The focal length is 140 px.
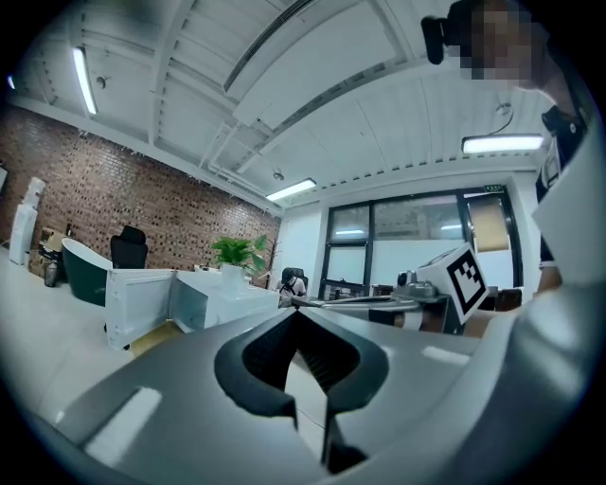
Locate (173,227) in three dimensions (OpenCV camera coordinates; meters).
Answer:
(-2.246, -0.224, 2.047)

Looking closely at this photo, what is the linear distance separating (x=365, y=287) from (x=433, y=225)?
5.053ft

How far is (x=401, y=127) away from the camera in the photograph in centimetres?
128.1

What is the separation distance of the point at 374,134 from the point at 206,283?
231.7cm

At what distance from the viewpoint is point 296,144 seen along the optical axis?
1935 millimetres

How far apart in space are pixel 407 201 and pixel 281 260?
297.5cm

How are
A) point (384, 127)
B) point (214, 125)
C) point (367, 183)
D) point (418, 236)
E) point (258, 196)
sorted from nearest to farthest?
point (384, 127), point (214, 125), point (418, 236), point (367, 183), point (258, 196)

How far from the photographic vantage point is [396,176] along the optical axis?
201.5 centimetres

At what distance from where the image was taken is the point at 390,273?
2134mm

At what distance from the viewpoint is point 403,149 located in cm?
157.9

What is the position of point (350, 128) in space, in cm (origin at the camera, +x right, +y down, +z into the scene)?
(65.3, -145.4, 151.6)

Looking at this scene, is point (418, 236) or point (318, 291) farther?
point (318, 291)

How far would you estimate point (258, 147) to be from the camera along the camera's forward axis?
6.758 feet

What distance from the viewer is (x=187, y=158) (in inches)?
86.40

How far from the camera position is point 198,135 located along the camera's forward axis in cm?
179.5

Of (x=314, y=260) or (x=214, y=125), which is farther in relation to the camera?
(x=314, y=260)

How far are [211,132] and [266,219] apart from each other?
2258 mm

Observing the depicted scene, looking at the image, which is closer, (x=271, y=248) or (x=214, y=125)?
(x=214, y=125)

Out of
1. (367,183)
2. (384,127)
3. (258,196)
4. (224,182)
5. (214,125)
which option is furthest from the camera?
(258,196)

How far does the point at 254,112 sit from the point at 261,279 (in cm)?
312.1

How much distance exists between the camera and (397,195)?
223.3 cm

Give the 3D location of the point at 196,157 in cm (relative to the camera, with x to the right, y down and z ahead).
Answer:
(-213.9, -170.8, 232.0)

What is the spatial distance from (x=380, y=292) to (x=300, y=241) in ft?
7.507
